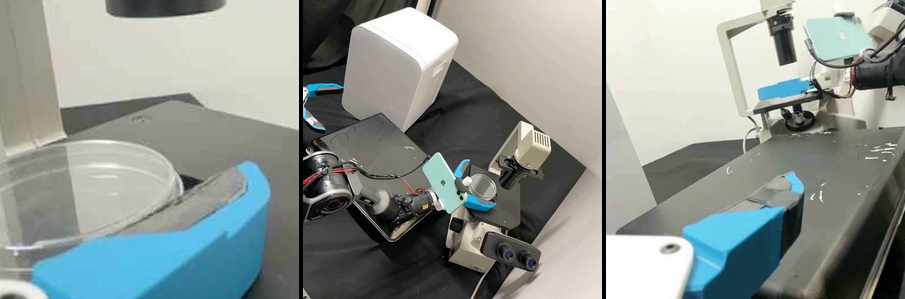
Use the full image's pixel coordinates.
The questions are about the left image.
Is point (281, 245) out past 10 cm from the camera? Yes
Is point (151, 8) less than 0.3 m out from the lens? Yes
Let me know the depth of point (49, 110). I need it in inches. 11.6 in
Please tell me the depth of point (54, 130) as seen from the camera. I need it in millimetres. 299 mm
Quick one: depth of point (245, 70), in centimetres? 72.4 cm
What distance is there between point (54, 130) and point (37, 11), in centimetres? 6.9 cm
